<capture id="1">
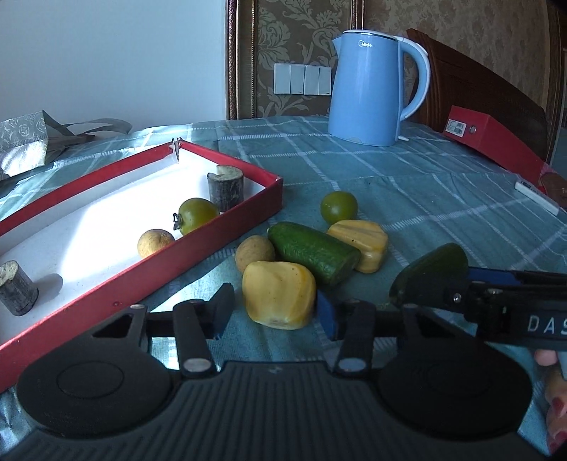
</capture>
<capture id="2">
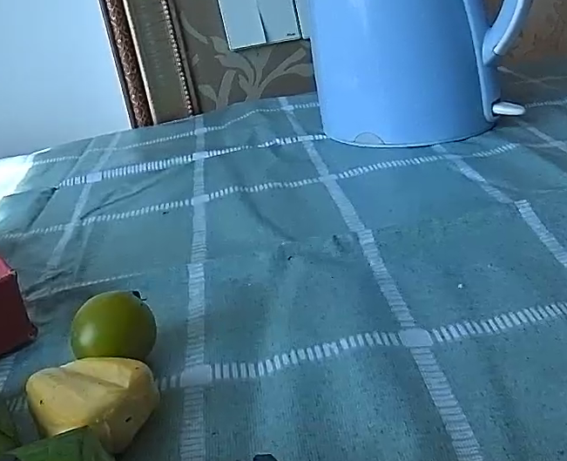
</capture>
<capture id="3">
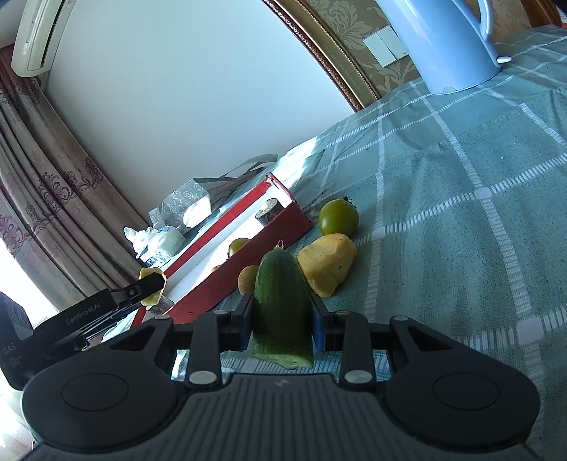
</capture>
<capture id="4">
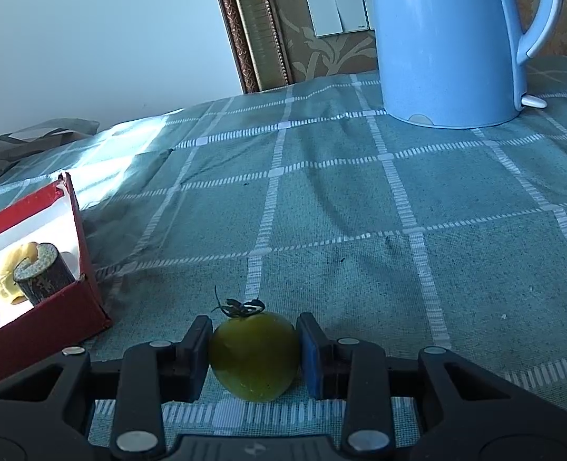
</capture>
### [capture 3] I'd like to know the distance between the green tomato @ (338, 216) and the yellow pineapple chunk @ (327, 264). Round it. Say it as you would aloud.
five centimetres

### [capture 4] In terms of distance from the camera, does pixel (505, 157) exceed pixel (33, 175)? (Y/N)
N

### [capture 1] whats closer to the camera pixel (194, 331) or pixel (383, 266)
pixel (194, 331)

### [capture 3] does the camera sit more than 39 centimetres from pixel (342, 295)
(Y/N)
N

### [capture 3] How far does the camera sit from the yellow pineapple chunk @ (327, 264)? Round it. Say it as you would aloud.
seventeen centimetres

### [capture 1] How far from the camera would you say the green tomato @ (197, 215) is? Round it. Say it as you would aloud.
nineteen centimetres

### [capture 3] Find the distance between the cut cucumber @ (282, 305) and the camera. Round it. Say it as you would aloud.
twelve centimetres

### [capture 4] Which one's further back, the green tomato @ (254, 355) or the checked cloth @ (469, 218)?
the checked cloth

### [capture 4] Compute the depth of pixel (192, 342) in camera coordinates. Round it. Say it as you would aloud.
eleven centimetres

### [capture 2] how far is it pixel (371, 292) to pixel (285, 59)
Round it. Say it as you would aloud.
fifty-three centimetres

